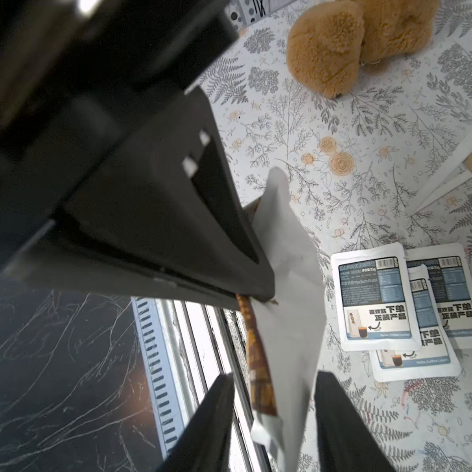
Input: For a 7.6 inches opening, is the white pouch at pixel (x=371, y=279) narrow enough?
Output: Yes.
